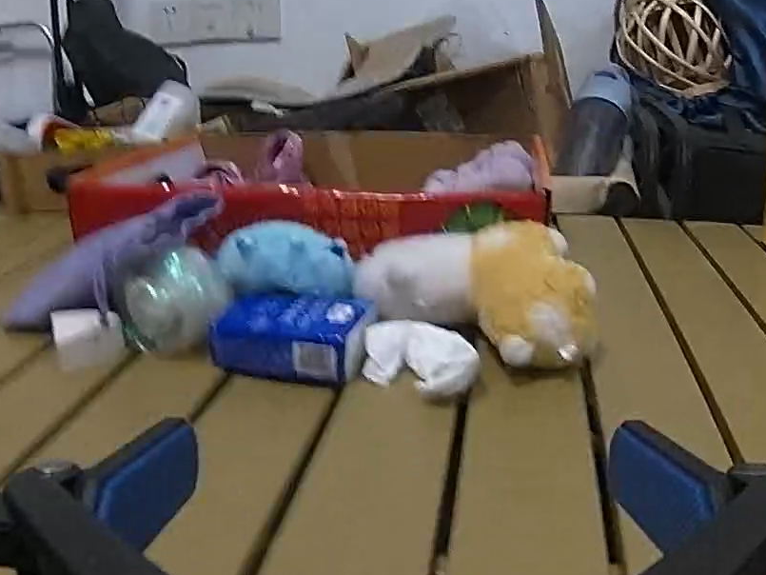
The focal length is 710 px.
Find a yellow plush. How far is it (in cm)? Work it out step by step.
Location: (534, 298)
Edges: (471, 297), (595, 294)
Size in pixels = √((595 - 471)² + (297 - 294)²) = 124 px
Real size ≈ 6.2 cm
Depth = focal length · real size / size in pixels = 710 · 6.2 / 124 = 35.5 cm
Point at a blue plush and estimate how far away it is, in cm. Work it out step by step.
Location: (274, 255)
Edges: (217, 256), (351, 260)
Size in pixels = √((351 - 217)² + (260 - 256)²) = 134 px
Real size ≈ 7.3 cm
Depth = focal length · real size / size in pixels = 710 · 7.3 / 134 = 38.7 cm
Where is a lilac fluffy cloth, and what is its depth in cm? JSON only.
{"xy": [501, 165], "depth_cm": 55.3}
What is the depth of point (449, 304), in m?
0.369
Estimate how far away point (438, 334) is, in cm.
33.3
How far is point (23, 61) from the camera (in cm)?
124.8
